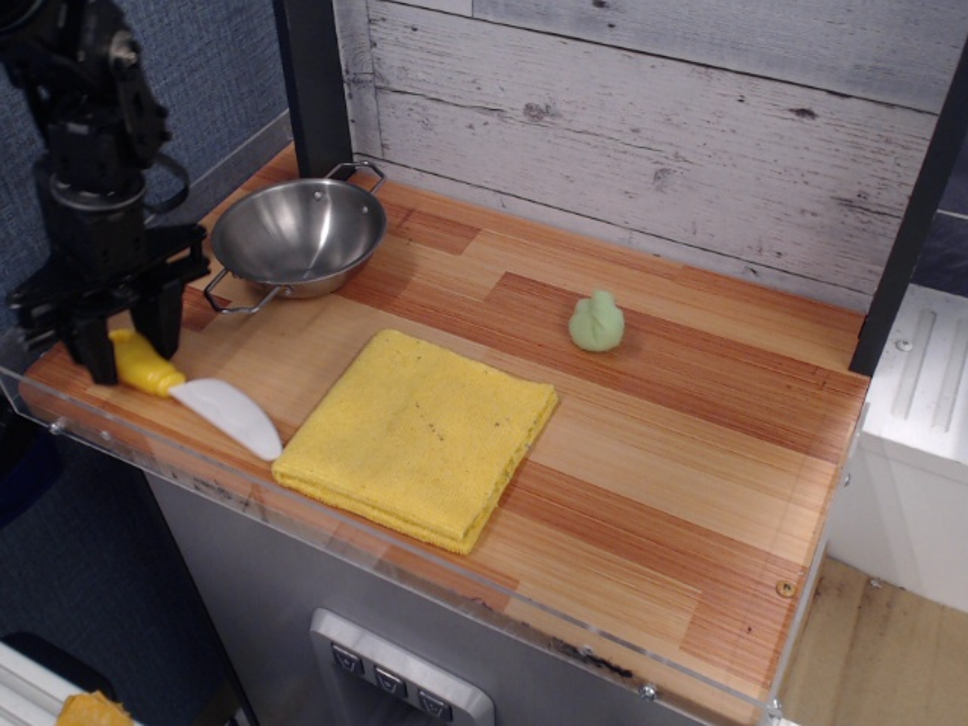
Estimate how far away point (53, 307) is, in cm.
44.4
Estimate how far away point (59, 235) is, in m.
0.437
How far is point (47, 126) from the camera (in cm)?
38.7
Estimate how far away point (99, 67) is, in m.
0.352
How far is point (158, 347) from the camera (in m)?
0.492
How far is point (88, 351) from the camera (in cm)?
44.5
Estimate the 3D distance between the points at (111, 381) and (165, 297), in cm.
5.3
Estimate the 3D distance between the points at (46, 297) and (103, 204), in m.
0.054
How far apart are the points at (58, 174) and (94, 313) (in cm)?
6.9
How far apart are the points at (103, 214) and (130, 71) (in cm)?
6.5
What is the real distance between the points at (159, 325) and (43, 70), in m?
0.161
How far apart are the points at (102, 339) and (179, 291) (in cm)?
4.5
